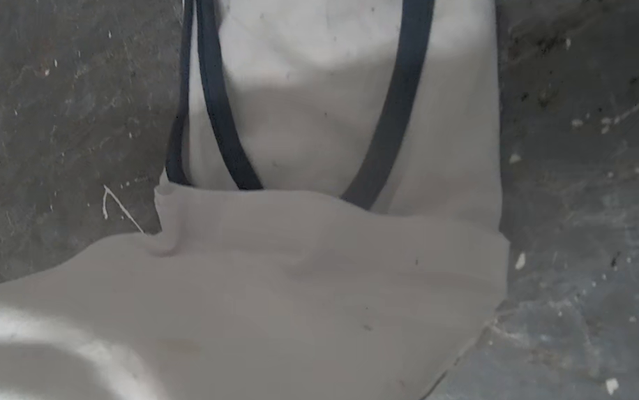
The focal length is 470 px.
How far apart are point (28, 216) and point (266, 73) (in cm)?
27.1

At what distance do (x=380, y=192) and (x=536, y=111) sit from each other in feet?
0.249

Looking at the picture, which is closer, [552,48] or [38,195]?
[552,48]

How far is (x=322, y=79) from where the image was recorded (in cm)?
28.5

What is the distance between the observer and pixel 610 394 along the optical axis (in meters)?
0.208

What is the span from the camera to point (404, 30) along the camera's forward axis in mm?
260

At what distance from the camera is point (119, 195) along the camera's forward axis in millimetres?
355

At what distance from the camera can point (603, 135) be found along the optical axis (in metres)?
0.222

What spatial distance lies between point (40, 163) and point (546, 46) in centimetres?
39.0

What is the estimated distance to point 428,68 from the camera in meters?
0.252

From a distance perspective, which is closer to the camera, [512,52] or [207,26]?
[512,52]

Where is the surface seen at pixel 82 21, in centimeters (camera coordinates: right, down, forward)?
(-19.4, -13.2, 38.9)

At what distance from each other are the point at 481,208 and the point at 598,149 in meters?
0.050

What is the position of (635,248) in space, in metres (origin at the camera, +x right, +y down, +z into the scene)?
(0.129, 0.021, 0.211)

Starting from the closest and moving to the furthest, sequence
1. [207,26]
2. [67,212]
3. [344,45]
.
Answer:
[344,45] → [207,26] → [67,212]

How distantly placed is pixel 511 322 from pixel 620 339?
0.042m

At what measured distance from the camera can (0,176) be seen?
0.436m

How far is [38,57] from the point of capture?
16.31 inches

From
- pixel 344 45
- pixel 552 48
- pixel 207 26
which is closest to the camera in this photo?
pixel 552 48

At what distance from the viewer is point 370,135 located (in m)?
0.268

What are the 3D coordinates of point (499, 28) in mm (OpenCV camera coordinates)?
(81, -71, 246)

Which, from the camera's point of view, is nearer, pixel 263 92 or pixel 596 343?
pixel 596 343

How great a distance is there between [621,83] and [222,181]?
209 mm
